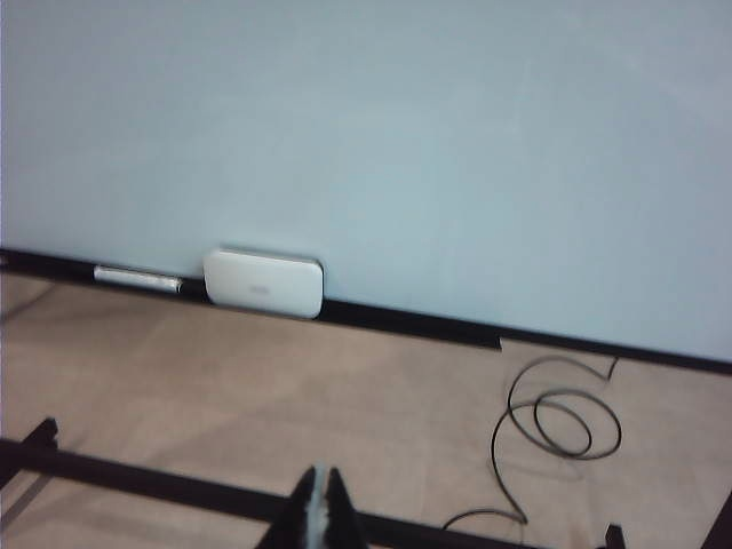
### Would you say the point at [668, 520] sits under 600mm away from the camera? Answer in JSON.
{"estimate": false}

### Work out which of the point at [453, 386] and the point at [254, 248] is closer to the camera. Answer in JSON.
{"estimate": "point at [254, 248]"}

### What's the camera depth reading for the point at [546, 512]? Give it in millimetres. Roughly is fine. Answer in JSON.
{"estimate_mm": 1131}

